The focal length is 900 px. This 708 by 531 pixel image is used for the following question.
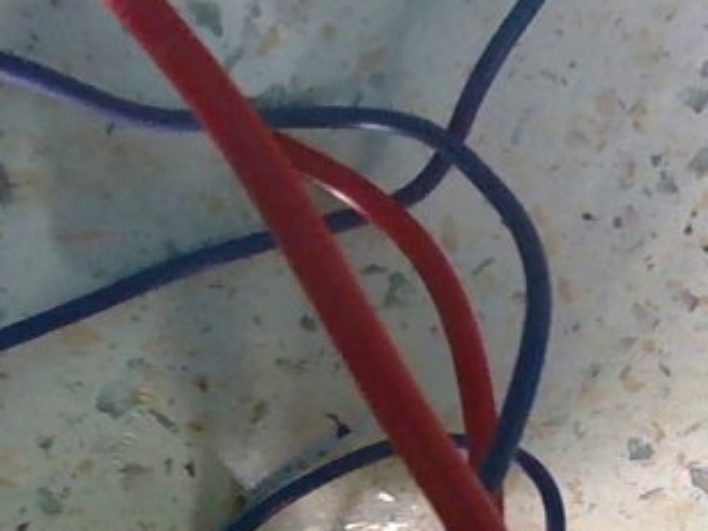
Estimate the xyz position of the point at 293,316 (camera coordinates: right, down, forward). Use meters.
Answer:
(-0.006, 0.005, 0.085)

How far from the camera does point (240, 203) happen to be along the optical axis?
0.080 m

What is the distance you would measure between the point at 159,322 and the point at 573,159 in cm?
4.3

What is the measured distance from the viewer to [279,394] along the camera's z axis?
8.8 centimetres

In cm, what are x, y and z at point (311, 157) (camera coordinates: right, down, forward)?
(-0.4, -0.9, 7.7)

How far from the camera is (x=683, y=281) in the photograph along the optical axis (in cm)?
9.8

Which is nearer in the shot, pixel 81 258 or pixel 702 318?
pixel 81 258

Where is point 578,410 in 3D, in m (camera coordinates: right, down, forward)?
(0.025, 0.016, 0.100)

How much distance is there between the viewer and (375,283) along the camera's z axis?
8.7 centimetres

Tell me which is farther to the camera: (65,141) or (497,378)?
(497,378)

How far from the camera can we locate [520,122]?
0.281ft

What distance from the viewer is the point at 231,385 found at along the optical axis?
86 mm

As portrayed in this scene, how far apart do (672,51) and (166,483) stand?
6.6cm

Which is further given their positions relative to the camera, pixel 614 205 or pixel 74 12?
pixel 614 205

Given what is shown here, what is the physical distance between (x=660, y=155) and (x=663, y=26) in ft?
0.044

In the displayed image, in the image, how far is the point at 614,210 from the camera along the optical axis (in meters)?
0.092

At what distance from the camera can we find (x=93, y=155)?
7.5 cm

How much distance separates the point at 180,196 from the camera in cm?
7.8
